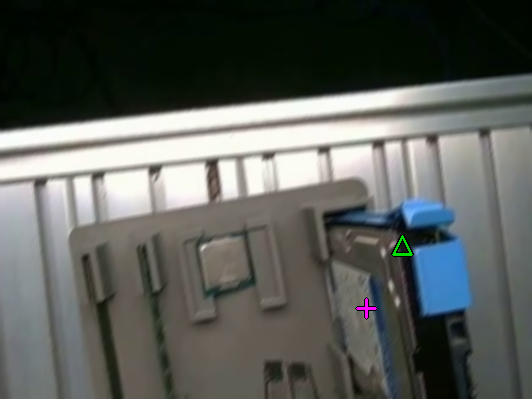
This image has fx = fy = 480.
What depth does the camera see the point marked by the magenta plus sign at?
9.4 inches, roughly.
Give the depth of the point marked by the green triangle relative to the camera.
7.3 inches or so.
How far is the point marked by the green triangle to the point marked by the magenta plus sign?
Roughly 2.6 inches in a straight line.
